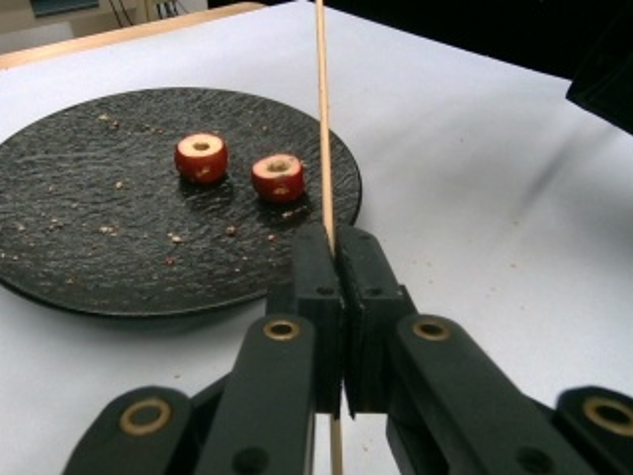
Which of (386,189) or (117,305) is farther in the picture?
(386,189)

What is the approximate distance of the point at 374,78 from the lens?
41.5 centimetres

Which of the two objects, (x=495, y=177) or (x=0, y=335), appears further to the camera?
(x=495, y=177)

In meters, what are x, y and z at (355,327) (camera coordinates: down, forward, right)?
(0.017, 0.080, 0.007)

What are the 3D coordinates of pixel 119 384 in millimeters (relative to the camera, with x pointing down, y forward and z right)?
(58, 164, -78)

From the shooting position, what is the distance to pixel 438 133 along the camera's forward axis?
344 mm

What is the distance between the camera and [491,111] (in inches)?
14.99

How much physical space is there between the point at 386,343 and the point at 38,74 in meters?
0.41

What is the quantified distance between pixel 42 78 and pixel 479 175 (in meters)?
0.36

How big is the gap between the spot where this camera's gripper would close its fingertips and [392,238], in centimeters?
13.9

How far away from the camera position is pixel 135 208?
0.23 metres

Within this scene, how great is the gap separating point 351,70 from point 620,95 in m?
0.24

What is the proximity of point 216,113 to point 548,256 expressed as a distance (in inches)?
9.03

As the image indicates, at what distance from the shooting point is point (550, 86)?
43.3cm

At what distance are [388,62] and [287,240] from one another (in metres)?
0.31

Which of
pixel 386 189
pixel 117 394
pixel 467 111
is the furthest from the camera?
pixel 467 111

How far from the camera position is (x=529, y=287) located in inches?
8.98

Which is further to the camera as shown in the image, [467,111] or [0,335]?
[467,111]

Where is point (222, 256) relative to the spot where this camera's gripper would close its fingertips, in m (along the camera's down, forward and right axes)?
(0.002, 0.090, -0.047)

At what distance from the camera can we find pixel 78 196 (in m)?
0.23

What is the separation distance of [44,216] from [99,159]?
0.06 meters

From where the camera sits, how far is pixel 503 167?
1.034ft

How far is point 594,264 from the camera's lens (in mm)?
247

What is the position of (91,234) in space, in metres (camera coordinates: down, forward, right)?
(-0.001, 0.207, -0.113)

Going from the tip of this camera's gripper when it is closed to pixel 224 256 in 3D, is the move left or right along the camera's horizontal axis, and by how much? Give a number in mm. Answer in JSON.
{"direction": "left", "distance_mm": 46}

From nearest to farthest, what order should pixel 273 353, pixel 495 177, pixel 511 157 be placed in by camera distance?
pixel 273 353 → pixel 495 177 → pixel 511 157

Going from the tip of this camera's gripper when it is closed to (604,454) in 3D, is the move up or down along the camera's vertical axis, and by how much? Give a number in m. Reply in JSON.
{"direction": "down", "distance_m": 0.018}
